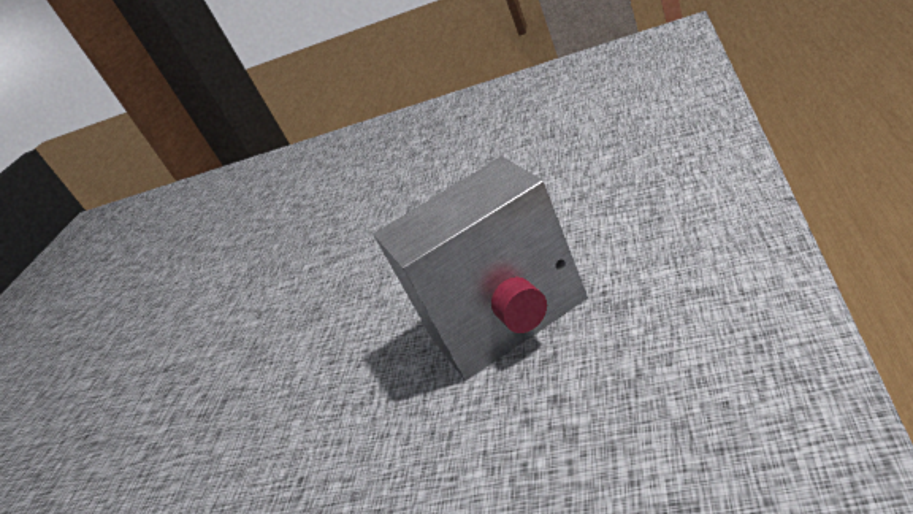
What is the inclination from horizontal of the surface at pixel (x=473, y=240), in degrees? 90°
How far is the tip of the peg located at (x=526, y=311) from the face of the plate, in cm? 1.9 cm
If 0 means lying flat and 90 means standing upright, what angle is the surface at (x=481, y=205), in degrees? 0°
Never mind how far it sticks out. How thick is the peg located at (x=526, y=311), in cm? 3.1 cm
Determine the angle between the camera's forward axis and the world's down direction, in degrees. 59°
